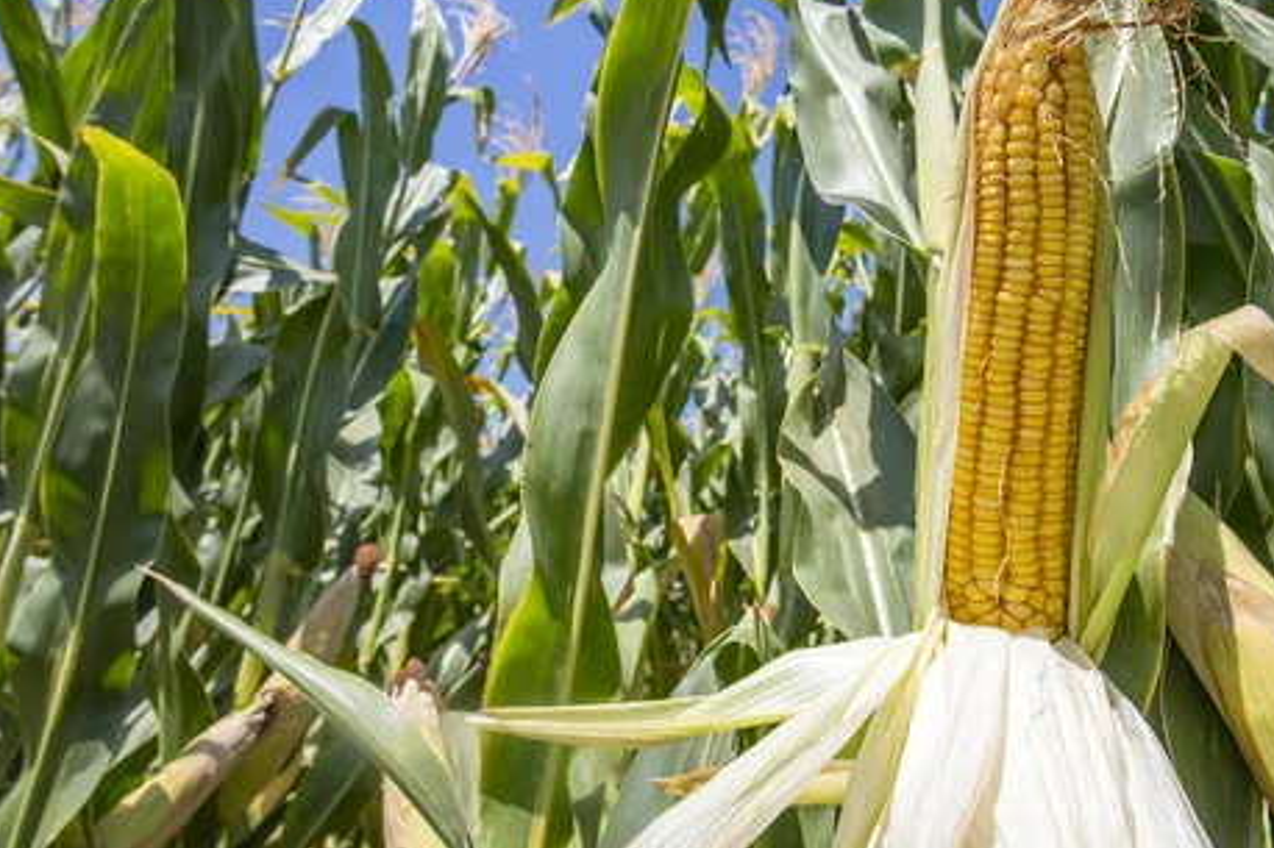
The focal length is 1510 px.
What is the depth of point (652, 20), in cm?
64.7
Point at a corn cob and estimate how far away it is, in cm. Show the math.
Location: (1025, 332)
Endpoints: (1008, 626), (1030, 15)
Size in pixels = √((1030 − 1008)² + (626 − 15)²) = 611 px
True size ≈ 20.8 cm
Depth = focal length × true size ÷ size in pixels = 1510 × 20.8 ÷ 611 = 51.4 cm
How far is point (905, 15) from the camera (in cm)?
73.3
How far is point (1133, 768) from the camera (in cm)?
49.0
